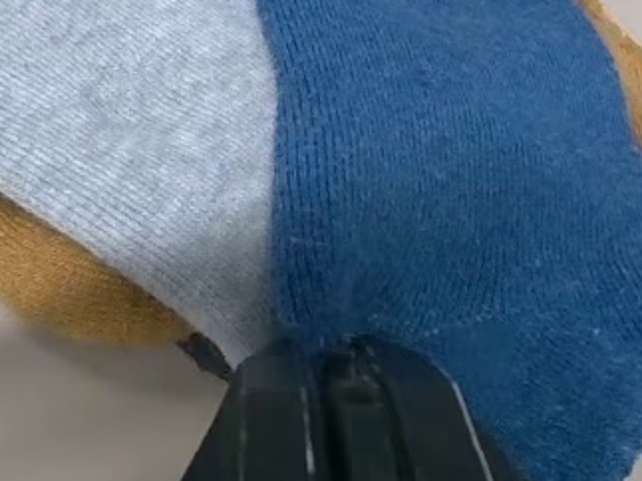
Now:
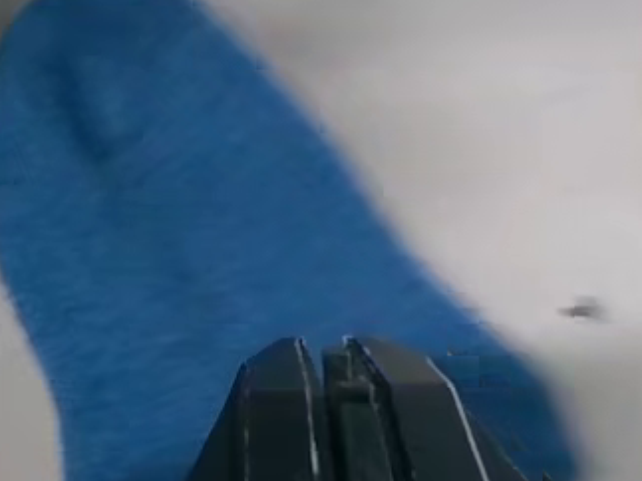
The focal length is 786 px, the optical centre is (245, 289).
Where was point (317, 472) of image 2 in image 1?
on the gripper
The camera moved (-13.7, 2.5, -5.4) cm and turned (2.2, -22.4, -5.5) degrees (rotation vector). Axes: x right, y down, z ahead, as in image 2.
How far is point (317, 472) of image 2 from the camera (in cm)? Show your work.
In image 1: it moves with the camera, so can't triangulate
Depth ~ 6.7 cm
